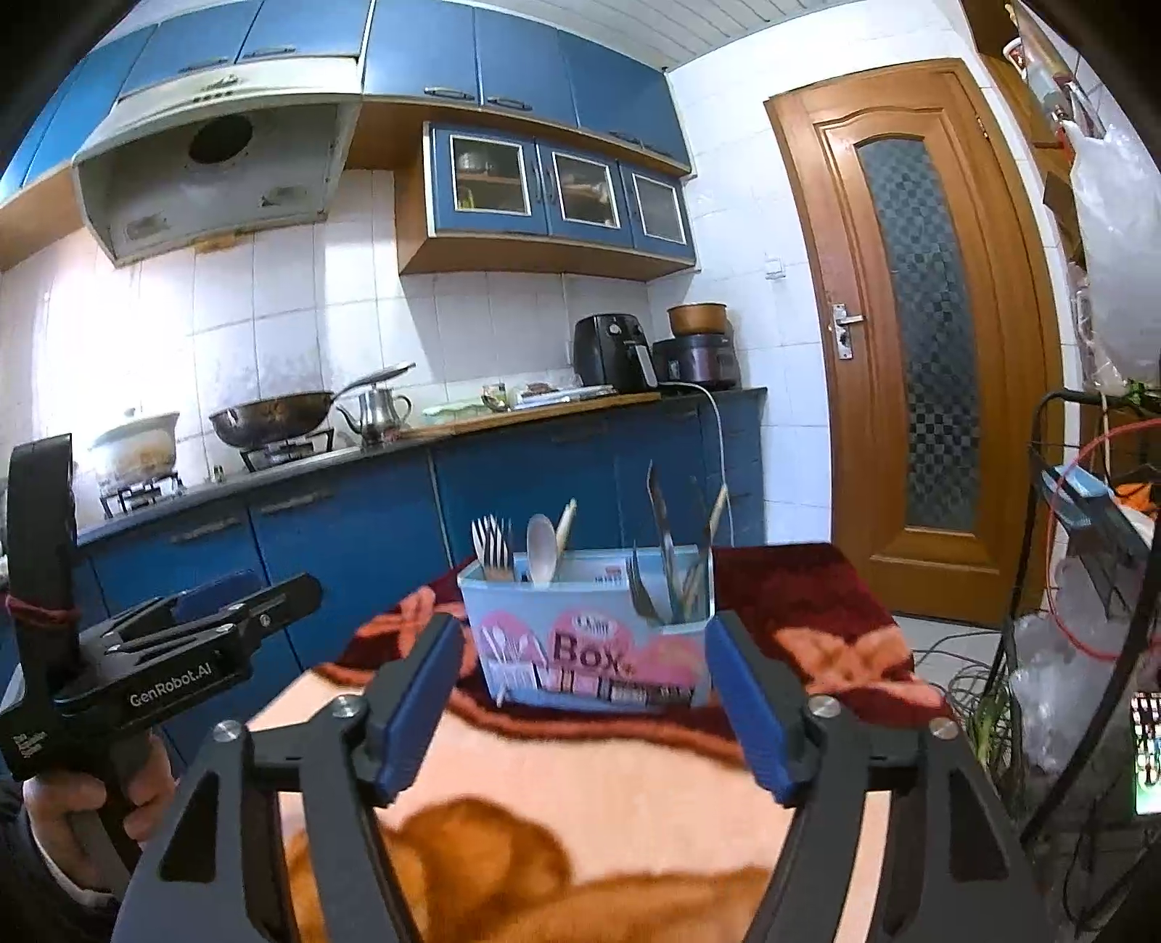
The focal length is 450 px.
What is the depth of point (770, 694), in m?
0.079
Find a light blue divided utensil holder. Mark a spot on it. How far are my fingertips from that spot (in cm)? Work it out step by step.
Where the fingertips would meet: pixel (585, 626), depth ≈ 12.9 cm
Light blue divided utensil holder: pixel (570, 643), depth ≈ 30.9 cm
Ahead = object depth - fingertip depth = 30.9 - 12.9 = 18.0 cm
Right of the fingertips ≈ -0.9 cm
Down from the fingertips ≈ 6.4 cm
Distance = √(ahead² + right² + down²) = √(18.0² + (-0.9)² + 6.4²) = 19.1 cm
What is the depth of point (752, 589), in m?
0.466
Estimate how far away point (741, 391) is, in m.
1.441
